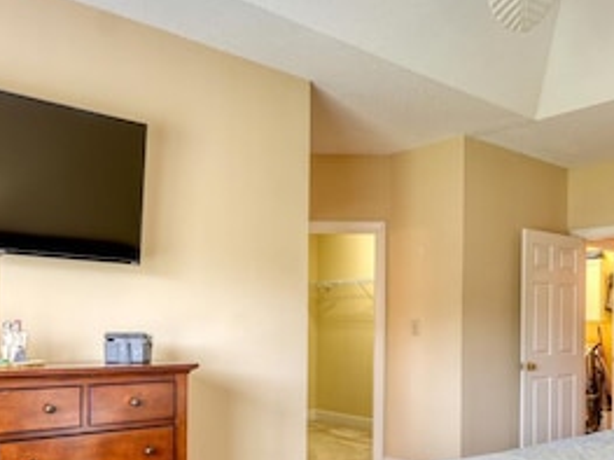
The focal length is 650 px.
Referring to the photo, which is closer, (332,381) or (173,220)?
(173,220)

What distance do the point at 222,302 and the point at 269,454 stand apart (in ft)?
2.90

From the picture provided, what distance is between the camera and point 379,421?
5.17m

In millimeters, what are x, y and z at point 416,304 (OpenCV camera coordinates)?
(891, 602, 5092)

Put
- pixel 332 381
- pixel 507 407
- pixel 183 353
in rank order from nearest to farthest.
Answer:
pixel 183 353
pixel 507 407
pixel 332 381

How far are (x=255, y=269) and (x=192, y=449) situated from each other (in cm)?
100

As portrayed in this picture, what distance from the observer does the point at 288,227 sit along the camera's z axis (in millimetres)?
3798

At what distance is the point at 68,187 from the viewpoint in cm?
301

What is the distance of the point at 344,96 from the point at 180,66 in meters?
1.05

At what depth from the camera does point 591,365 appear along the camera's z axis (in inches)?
260

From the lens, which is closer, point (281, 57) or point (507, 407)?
point (281, 57)

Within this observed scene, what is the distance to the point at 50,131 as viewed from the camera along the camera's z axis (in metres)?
2.98

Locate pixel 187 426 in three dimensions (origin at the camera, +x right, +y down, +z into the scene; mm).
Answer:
(-531, 912, 3031)

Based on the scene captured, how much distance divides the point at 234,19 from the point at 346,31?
0.52m

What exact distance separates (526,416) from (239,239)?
110 inches

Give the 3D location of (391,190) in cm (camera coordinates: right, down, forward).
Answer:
(73, -31, 546)

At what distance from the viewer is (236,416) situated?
138 inches

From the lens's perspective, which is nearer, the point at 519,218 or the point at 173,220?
the point at 173,220

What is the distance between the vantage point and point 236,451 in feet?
11.4

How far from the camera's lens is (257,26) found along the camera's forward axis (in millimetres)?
3318

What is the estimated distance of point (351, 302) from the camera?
7.60 metres

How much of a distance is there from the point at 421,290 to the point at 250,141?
201 cm

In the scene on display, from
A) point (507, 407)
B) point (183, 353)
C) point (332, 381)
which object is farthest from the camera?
point (332, 381)
